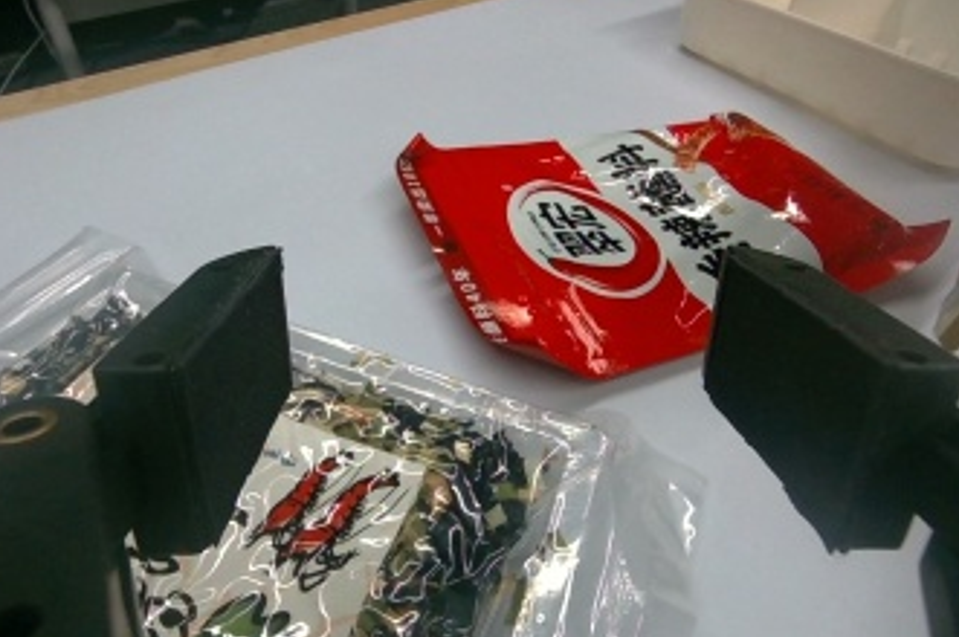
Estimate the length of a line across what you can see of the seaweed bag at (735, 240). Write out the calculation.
Actual span ≈ 22.6 cm
Endpoints: (442, 262), (945, 225)
Apparent span = sqrt((945 - 442)^2 + (262 - 225)^2) = 504 px
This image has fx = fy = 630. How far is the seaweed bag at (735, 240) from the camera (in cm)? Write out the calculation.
Depth = focal length * actual span / apparent span = 630 * 22.6 / 504 = 28.2 cm
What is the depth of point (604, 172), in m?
0.33
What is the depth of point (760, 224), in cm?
28.6
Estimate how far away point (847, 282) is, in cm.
27.0
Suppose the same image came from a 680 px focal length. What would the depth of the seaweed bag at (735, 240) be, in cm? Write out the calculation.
Depth = focal length * actual span / apparent span = 680 * 22.6 / 504 = 30.5 cm
